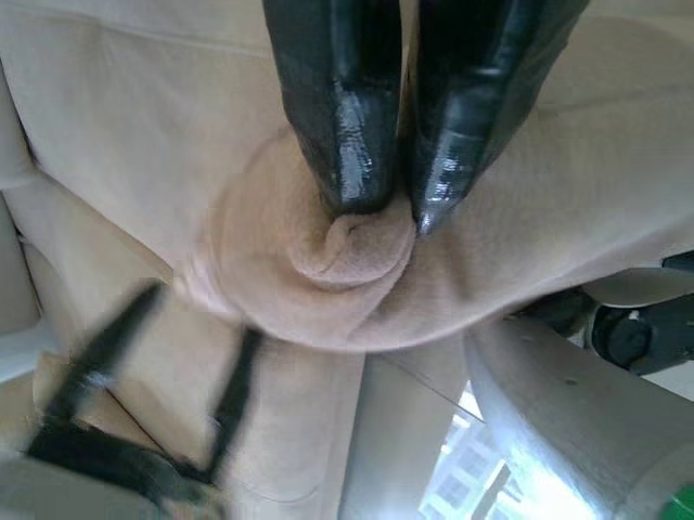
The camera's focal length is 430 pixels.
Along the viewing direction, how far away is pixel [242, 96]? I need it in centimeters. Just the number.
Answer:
33.7
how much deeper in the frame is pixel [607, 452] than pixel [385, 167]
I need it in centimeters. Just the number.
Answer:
14.2
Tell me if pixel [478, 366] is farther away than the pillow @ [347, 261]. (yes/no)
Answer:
Yes
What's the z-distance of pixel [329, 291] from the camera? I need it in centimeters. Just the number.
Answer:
9.2
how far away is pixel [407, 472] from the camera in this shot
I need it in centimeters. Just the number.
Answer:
92.6
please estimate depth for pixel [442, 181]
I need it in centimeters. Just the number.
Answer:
6.9
